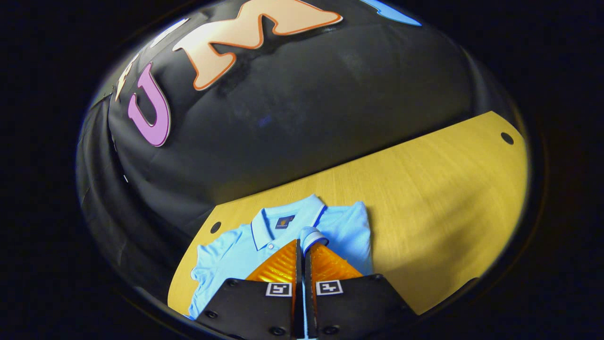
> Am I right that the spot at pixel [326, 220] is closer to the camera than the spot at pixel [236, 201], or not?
yes
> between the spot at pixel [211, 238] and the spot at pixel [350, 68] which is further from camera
spot at pixel [211, 238]
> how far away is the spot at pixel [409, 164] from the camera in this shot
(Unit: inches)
8.2
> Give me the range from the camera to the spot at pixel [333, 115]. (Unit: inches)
10.2
